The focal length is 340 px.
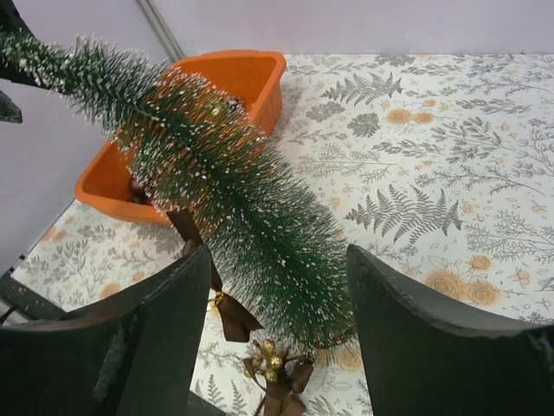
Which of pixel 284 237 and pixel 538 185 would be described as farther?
pixel 538 185

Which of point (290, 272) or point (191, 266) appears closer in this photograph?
point (191, 266)

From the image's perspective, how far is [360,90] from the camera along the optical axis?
0.656 meters

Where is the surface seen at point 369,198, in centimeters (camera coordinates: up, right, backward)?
(2.1, 13.4, -51.3)

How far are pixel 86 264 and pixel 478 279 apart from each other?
0.625 meters

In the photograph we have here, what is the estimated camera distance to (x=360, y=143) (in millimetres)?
579

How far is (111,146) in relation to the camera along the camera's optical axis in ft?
2.003

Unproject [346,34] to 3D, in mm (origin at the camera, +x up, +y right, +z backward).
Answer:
(371, 139, -705)

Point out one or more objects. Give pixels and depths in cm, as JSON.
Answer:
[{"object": "beaded bow", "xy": [277, 373], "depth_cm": 33.9}, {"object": "brown bow", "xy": [229, 312], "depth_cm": 25.5}, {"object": "tree", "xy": [234, 195], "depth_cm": 22.3}]

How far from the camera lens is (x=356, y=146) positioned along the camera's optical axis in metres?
0.579

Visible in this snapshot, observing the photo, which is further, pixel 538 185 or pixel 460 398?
pixel 538 185

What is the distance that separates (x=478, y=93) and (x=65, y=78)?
604mm

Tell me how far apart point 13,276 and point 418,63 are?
889mm

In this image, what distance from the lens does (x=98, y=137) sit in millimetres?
825

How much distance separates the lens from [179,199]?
0.219m

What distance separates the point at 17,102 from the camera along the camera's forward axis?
0.672 metres

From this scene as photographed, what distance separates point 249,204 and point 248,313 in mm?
92

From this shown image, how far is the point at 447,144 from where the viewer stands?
0.525 m
